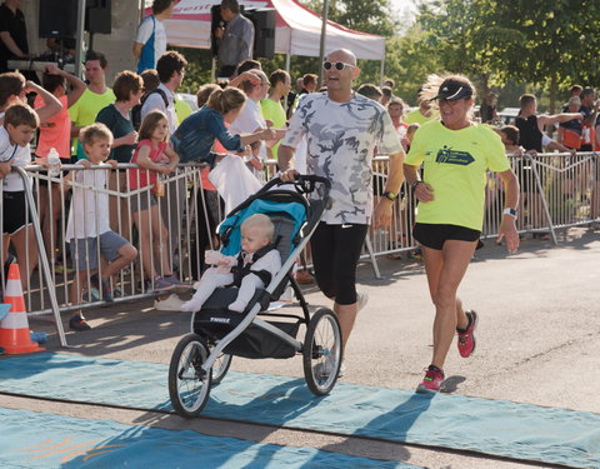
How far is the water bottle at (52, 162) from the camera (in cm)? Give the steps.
Opposite edges: (52, 147), (54, 176)
Physical size ~ 23.5 cm
Apparent size = sqrt((54 - 52)**2 + (176 - 147)**2) = 29 px
Focal length ~ 1160 px
Depth = focal length * physical size / apparent size = 1160 * 23.5 / 29 = 940.0 cm
